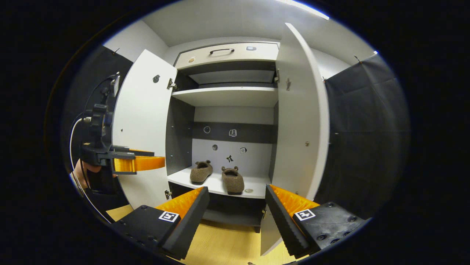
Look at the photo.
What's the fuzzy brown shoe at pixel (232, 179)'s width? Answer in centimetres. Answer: roughly 7.2 cm
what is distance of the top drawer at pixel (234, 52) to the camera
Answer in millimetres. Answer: roughly 425 mm
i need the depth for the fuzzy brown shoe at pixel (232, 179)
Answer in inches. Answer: roughly 14.9 in
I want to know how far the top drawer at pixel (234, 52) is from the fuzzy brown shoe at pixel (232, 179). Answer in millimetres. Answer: roughly 621 mm
